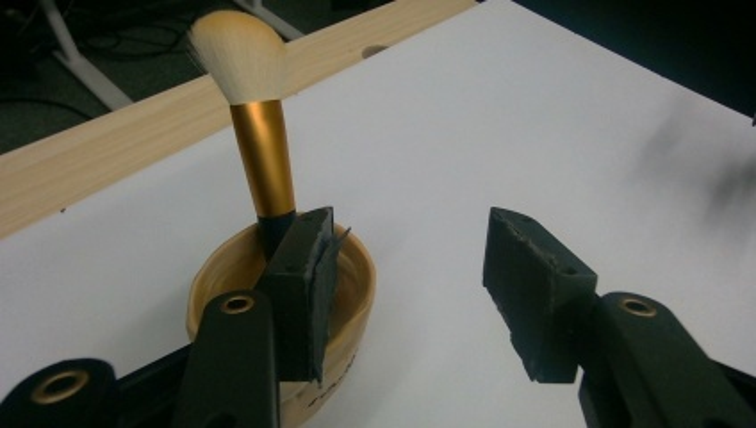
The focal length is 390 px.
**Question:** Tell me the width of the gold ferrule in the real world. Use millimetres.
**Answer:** 17 mm

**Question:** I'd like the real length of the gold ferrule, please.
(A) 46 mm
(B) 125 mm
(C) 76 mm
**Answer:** A

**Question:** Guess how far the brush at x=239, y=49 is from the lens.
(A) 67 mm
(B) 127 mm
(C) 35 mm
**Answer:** B

